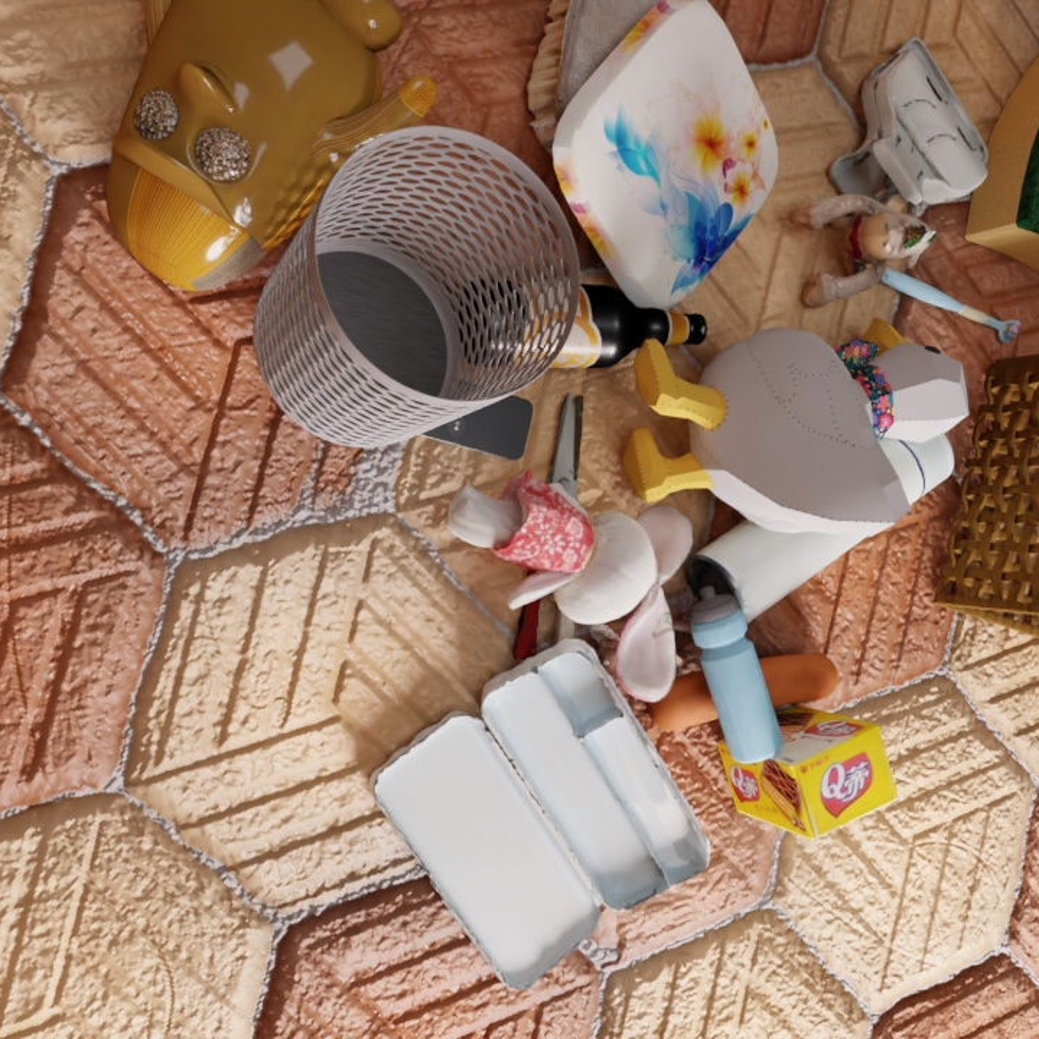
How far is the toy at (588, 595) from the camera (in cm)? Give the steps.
Edges: (450, 510), (681, 568)
Physical size: about 16.4 cm
Apparent size = sqrt((681 - 450)^2 + (568 - 510)^2) = 238 px
Focal length: about 1320 px
Distance = focal length * physical size / apparent size = 1320 * 16.4 / 238 = 91.0 cm
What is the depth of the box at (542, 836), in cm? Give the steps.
Edges: (486, 683), (635, 905)
Physical size: about 19.0 cm
Apparent size = sqrt((635 - 486)^2 + (905 - 683)^2) = 267 px
Distance = focal length * physical size / apparent size = 1320 * 19.0 / 267 = 93.9 cm
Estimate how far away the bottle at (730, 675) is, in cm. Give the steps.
Edges: (707, 587), (761, 762)
Physical size: about 13.2 cm
Apparent size = sqrt((761 - 707)^2 + (762 - 587)^2) = 183 px
Distance = focal length * physical size / apparent size = 1320 * 13.2 / 183 = 95.2 cm
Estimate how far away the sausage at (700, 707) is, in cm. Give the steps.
Edges: (649, 708), (836, 669)
Physical size: about 14.6 cm
Apparent size = sqrt((836 - 649)^2 + (708 - 669)^2) = 191 px
Distance = focal length * physical size / apparent size = 1320 * 14.6 / 191 = 100.9 cm
